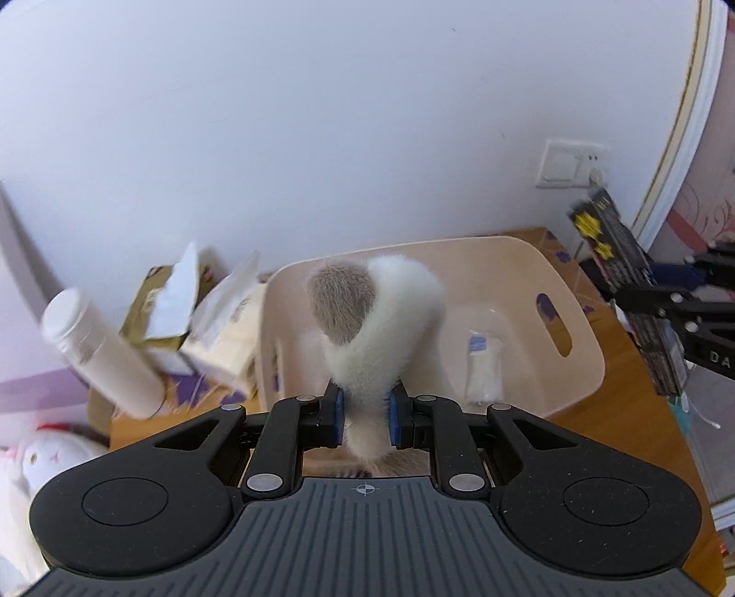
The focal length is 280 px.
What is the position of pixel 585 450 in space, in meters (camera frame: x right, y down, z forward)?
(0.060, 0.040, 0.051)

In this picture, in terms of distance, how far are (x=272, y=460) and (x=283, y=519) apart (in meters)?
0.020

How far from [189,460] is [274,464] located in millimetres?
23

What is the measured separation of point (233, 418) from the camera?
7.8cm

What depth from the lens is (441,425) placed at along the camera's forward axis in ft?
0.249

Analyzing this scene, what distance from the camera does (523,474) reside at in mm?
50

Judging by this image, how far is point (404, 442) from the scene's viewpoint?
0.281 ft

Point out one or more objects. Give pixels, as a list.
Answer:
- white plush (18,473)
- white bottle (101,353)
- open carton (161,312)
- small clear packet (483,367)
- beige plastic bin (565,294)
- tissue pack (225,335)

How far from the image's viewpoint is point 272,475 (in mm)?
53

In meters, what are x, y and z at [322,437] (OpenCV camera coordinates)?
(-0.013, 0.043, 0.084)

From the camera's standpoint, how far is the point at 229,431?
0.070 meters

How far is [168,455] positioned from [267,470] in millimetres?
28

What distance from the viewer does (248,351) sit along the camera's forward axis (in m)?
0.265

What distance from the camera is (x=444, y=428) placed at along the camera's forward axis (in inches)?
2.92
